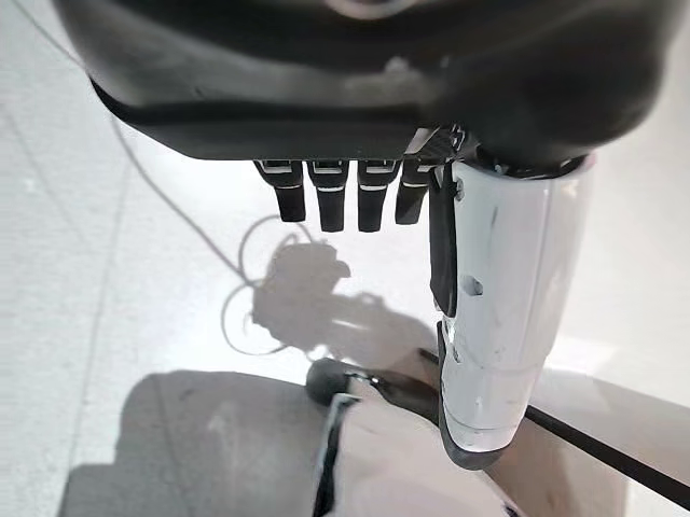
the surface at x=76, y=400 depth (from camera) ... 38.9 centimetres.
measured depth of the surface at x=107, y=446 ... 38.7 centimetres.
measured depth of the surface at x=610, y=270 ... 52.3 centimetres.
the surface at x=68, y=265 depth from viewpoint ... 40.8 centimetres.
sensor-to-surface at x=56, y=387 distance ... 38.8 centimetres.
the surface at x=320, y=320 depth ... 45.1 centimetres.
